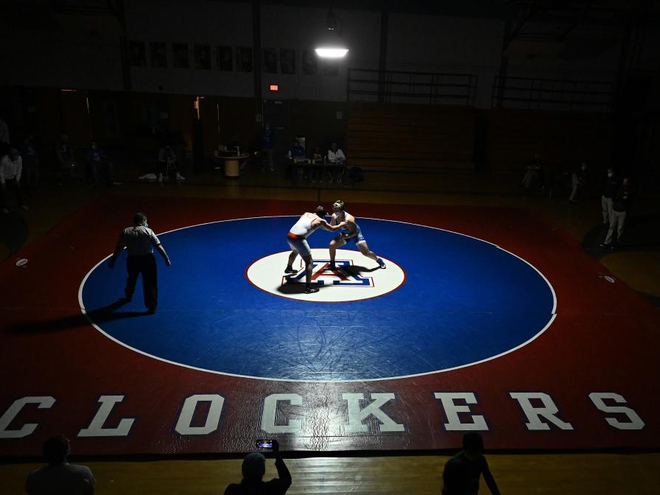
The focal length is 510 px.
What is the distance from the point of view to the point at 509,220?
15.0m

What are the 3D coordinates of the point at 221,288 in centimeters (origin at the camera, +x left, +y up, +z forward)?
(200, -75, 942)

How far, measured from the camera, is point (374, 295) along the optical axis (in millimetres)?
9298

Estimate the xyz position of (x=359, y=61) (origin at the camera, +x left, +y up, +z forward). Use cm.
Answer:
(-132, 844, 2327)

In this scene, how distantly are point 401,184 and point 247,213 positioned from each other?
7.57 meters

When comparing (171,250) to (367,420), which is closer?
(367,420)

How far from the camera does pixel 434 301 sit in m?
9.18

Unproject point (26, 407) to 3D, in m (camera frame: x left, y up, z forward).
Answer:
(3.48, -1.83, 5.82)

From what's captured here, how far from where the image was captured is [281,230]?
42.9ft

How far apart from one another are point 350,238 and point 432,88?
1531 centimetres

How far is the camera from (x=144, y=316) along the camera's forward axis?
8.27 m

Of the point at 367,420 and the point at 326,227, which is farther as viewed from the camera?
the point at 326,227

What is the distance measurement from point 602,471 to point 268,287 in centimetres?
599

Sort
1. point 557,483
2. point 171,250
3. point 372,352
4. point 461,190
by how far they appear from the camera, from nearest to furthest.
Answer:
point 557,483 < point 372,352 < point 171,250 < point 461,190

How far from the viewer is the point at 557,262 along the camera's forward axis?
11.5m

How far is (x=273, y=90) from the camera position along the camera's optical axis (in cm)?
2335

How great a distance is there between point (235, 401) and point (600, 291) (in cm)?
753

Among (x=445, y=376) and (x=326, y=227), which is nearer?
(x=445, y=376)

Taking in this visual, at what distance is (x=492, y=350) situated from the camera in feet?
24.8

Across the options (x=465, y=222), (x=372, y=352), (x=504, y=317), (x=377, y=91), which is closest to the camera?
(x=372, y=352)

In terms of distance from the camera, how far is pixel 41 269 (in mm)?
9998

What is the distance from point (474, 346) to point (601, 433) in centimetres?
216

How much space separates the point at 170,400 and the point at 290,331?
2275 mm
